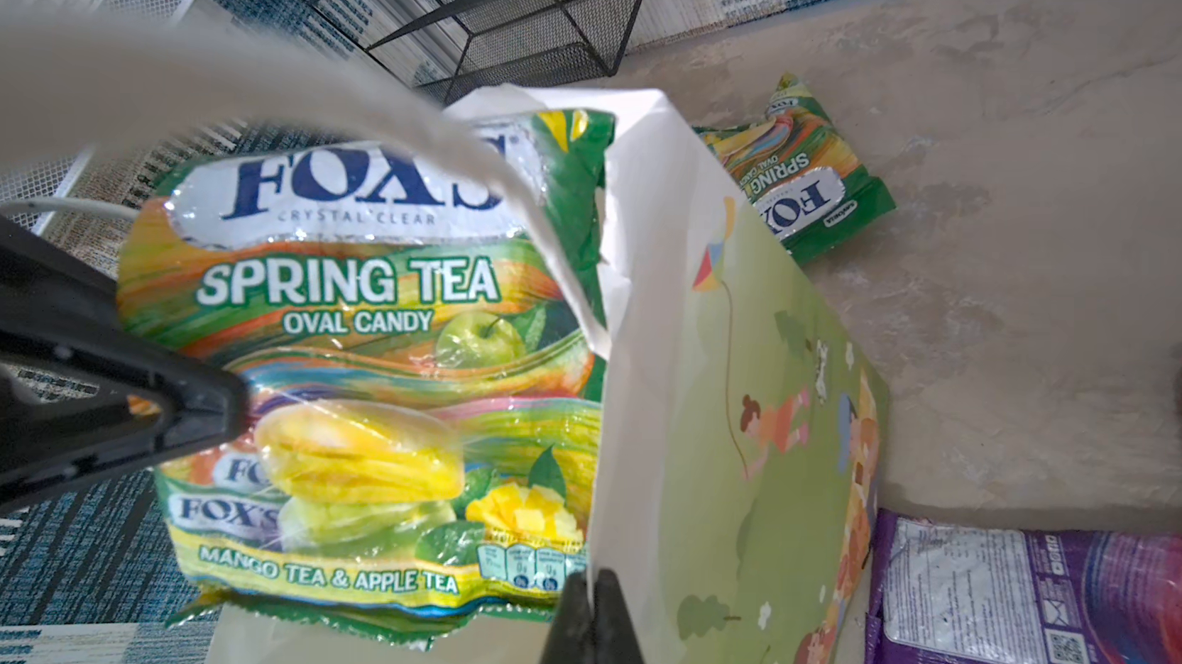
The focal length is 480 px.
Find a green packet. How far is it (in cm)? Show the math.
Pixel: (348, 276)
Opposite edges: (320, 146), (425, 640)
Span in the image = √((425 − 320)² + (640 − 146)²) = 505 px
Real span ≈ 12.9 cm
Distance = focal length × real span / span in the image = 480 × 12.9 / 505 = 12.3 cm
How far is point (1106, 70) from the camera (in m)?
0.294
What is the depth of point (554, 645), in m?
0.073
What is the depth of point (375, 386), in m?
0.124
